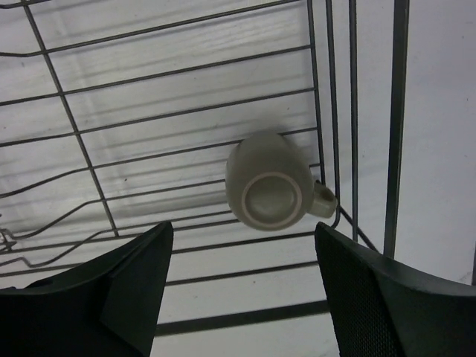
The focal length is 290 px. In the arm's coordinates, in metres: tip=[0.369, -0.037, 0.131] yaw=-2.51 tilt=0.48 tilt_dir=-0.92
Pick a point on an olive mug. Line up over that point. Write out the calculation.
Olive mug: at (271, 185)
Spot straight below the gripper: (242, 185)
Offset right in the picture ~ 0.018 m
Offset up in the picture ~ 0.001 m
Picture right, in the arm's axes = (cos(yaw), sin(yaw)) = (cos(-2.51), sin(-2.51)) = (-0.807, -0.590)
Picture up, in the arm's axes = (-sin(yaw), cos(yaw)) = (0.590, -0.807)
Move = offset right * picture right + offset up * picture up = 0.018 * (-0.807, -0.590) + 0.001 * (0.590, -0.807) = (-0.014, -0.011) m
Goal = tip + move = (0.369, -0.037) + (-0.014, -0.011) = (0.355, -0.048) m
Distance to move = sqrt((-0.014)**2 + (-0.011)**2) = 0.018 m
Lined up before the move (within 0.02 m)? 0.018 < 0.02, so yes
